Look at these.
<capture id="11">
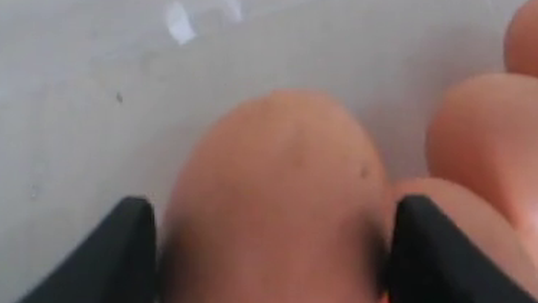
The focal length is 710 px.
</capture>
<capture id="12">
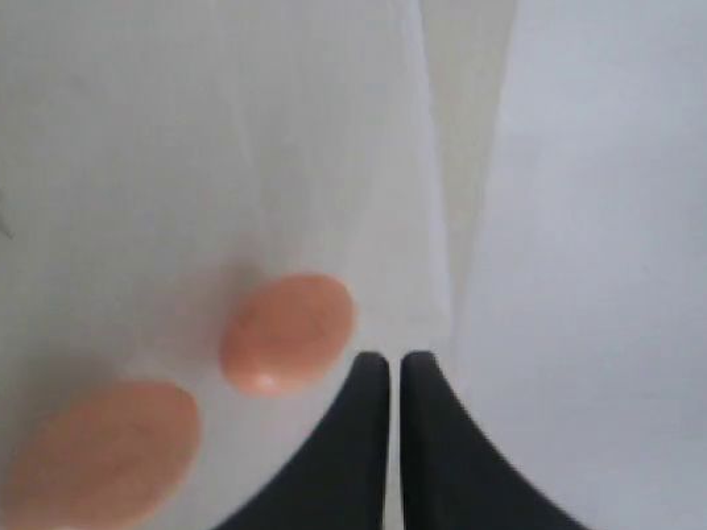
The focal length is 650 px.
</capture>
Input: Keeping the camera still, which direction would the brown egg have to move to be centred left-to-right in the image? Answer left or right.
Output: right
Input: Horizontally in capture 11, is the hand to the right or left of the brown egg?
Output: left
